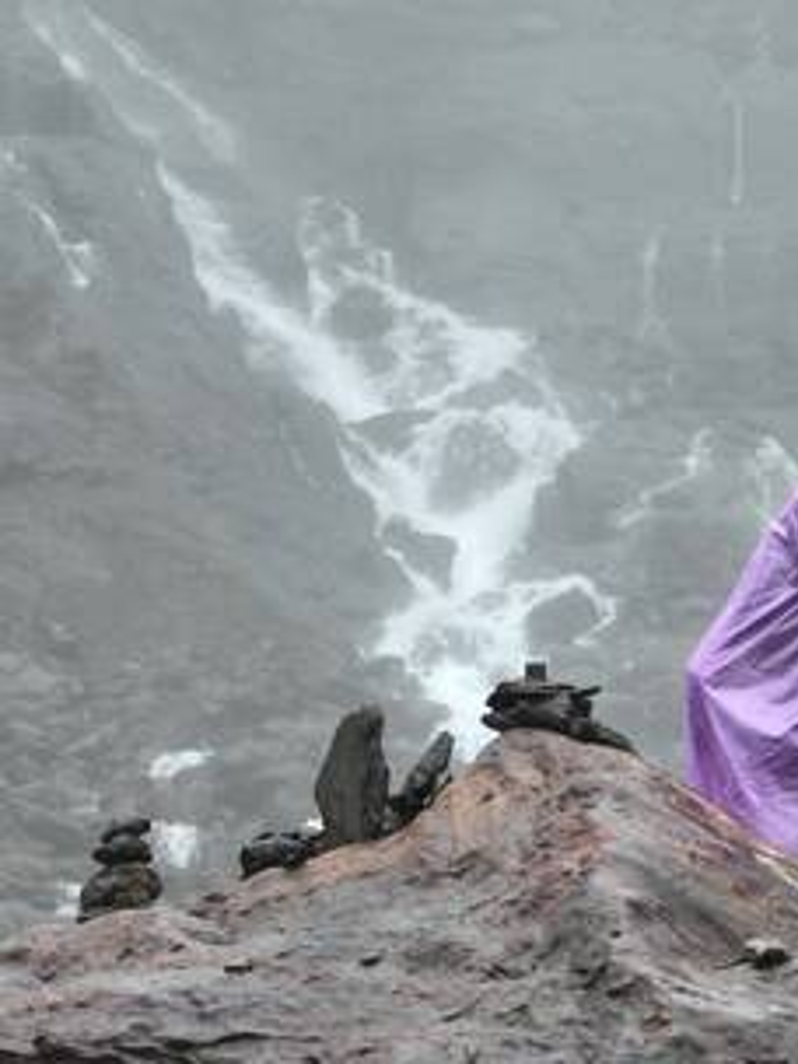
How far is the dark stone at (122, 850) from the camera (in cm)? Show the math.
Edge pixels: (92, 852), (152, 849)
Real size ≈ 16.4 cm
Size in pixels = √((152 - 92)² + (852 - 849)²) = 60 px
Focal length ≈ 4570 px
Distance = focal length × real size / size in pixels = 4570 × 16.4 / 60 = 1249.1 cm
